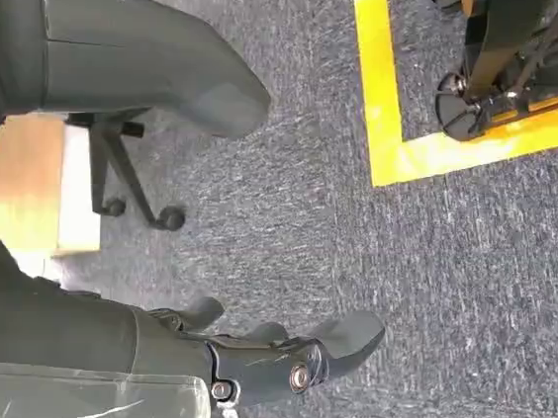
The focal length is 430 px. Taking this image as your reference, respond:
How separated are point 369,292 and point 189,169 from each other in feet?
1.967

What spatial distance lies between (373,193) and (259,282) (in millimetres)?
319

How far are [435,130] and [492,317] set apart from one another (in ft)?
0.902

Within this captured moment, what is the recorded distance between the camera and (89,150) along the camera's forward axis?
1.546 m

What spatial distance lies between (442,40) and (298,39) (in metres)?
0.307

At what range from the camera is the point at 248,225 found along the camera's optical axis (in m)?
0.926

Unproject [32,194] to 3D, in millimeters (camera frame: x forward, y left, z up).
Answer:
(1525, 897, 54)

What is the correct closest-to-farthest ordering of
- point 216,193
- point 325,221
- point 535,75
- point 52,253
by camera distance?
point 535,75
point 325,221
point 216,193
point 52,253

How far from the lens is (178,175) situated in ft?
3.709

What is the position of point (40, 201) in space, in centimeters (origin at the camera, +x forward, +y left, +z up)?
(153.6, 87.4, 2.9)

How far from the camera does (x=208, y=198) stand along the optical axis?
1.037 meters

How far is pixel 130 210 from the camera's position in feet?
4.321

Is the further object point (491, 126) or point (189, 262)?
point (189, 262)

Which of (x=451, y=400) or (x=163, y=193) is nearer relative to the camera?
(x=451, y=400)

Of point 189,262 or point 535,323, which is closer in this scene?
point 535,323

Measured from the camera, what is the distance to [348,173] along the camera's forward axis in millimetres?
748

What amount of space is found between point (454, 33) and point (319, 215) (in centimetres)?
36.1

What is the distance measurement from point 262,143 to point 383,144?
295mm

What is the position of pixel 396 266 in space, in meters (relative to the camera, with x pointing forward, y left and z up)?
(0.667, -0.181, -0.089)

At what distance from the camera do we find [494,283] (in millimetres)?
564

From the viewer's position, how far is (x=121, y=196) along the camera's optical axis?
1.369m

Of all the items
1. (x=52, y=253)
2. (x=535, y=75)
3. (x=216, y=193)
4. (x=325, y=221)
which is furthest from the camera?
(x=52, y=253)

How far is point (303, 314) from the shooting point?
79.5 cm
